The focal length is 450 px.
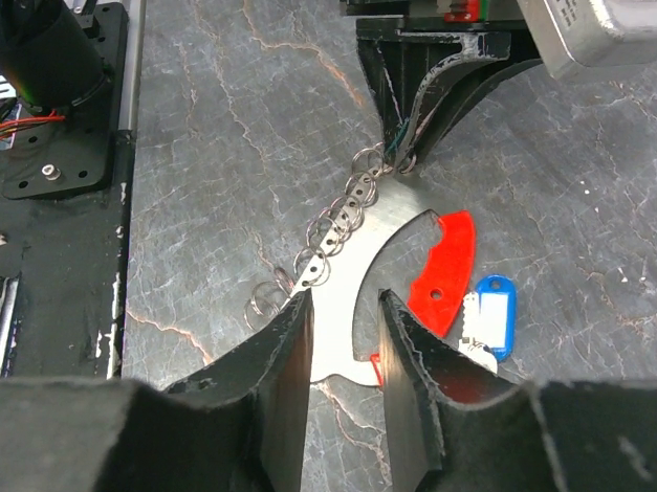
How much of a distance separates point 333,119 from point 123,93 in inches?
6.60

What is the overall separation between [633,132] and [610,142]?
0.02 metres

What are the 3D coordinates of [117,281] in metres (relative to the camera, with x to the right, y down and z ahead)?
(-0.127, 0.021, 0.279)

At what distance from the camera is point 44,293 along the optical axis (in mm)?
278

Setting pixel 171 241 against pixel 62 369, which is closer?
pixel 62 369

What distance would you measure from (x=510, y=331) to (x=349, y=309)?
0.09m

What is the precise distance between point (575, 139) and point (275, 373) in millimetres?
292

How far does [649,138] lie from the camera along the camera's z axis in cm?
29.0

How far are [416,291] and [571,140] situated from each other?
15.4 cm

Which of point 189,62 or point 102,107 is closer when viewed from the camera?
point 102,107

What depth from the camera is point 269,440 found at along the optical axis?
0.238 feet

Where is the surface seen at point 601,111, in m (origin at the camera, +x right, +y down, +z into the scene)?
(0.191, -0.094, 0.305)

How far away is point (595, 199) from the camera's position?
0.27m

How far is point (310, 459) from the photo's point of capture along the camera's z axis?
22.1 centimetres

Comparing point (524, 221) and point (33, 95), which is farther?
point (33, 95)

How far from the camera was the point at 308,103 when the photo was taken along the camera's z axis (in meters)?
0.33

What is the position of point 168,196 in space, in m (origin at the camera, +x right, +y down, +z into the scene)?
(-0.106, -0.033, 0.306)

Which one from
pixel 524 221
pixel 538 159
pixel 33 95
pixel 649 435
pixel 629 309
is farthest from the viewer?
pixel 33 95

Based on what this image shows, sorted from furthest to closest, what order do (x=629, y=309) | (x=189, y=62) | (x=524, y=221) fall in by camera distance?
(x=189, y=62), (x=524, y=221), (x=629, y=309)

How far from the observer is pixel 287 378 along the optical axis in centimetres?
9.3

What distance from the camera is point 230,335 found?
0.26 meters

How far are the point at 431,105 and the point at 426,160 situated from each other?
7.1cm

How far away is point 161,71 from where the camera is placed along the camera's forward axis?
0.37 metres
